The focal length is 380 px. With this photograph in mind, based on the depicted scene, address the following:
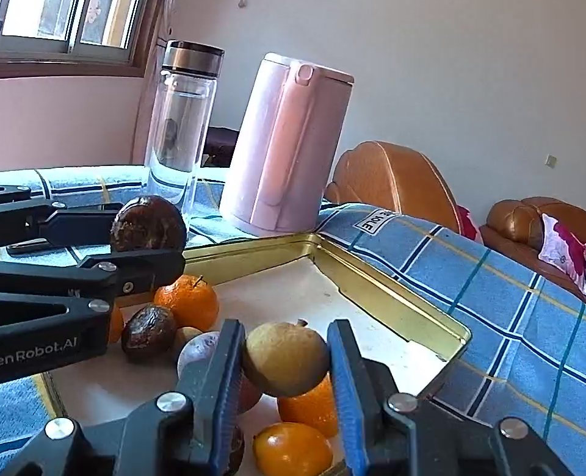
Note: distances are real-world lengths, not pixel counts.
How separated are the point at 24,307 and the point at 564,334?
480mm

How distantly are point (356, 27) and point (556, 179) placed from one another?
1.913 m

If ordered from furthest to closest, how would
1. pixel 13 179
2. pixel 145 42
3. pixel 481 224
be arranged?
pixel 481 224, pixel 145 42, pixel 13 179

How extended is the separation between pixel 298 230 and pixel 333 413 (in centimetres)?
32.5

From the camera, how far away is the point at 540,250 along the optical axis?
2093 millimetres

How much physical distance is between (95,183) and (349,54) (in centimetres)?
224.4

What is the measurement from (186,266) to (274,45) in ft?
7.746

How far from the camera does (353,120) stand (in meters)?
2.410

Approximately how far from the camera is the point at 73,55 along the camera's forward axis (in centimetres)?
135.6

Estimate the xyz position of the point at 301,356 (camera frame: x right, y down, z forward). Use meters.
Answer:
(0.003, 0.034, 0.105)

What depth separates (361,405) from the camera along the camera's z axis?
7.7 cm

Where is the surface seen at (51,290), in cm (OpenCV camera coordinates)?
(-8.4, 1.9, 11.0)

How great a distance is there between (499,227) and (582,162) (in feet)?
3.432

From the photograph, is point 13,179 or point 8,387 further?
point 13,179

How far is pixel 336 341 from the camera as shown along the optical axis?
0.109 meters

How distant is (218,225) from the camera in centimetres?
47.2

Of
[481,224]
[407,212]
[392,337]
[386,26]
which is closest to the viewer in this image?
[392,337]

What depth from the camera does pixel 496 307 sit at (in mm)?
391

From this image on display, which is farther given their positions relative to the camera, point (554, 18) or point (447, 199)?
point (554, 18)

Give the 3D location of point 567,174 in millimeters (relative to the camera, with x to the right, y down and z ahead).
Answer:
(2191, -499, 2370)

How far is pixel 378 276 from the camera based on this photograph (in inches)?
13.54

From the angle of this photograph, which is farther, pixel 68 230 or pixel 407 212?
pixel 407 212

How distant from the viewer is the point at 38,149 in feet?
4.169
